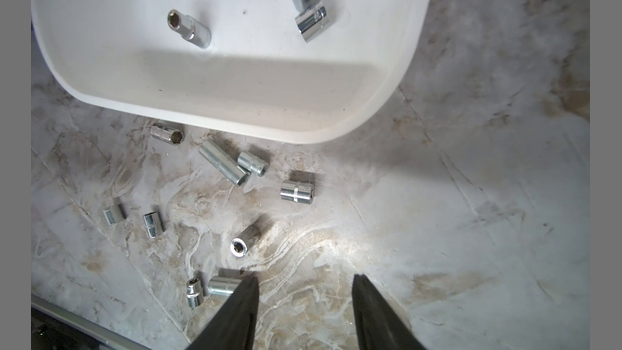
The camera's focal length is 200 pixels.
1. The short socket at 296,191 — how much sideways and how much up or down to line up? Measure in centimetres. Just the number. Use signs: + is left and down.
+0.9, -0.4
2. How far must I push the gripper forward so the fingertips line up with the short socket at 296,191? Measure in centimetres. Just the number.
7.5
